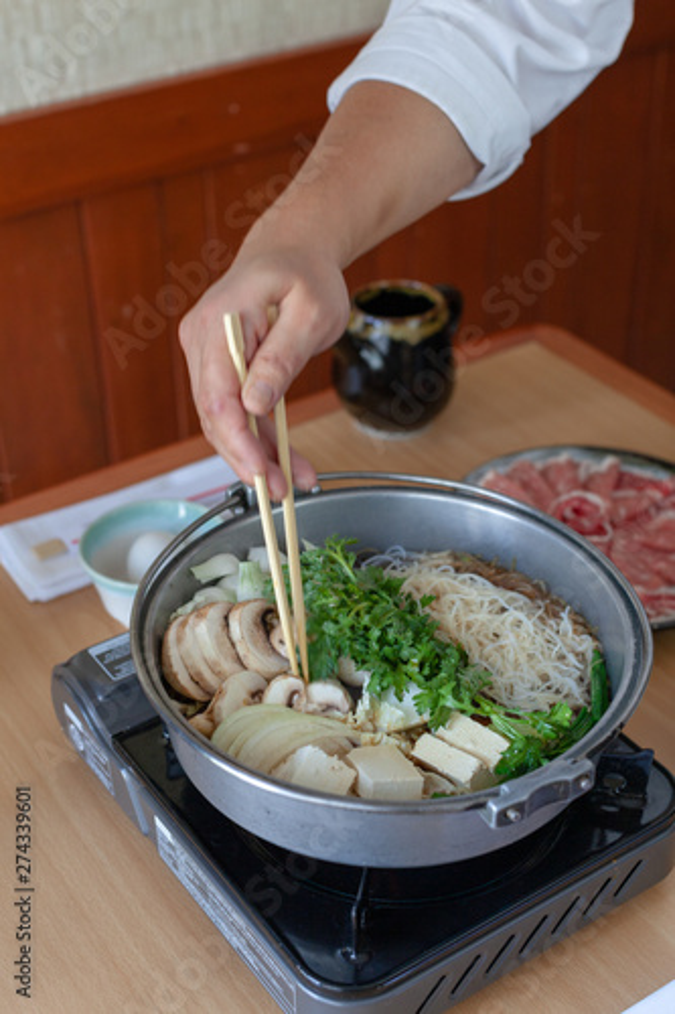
The real-world length of the wooden chopstick at pixel column 268, row 518 comes to approximately 19.2 cm.
The sliced onion at pixel column 276, row 735 appears at a camera distance of 93.8 cm.
The green leafy vegetable sits 98.1 cm from the camera.
The photo places the wooden chopstick at pixel column 268, row 518 at a depth of 96.0 cm.
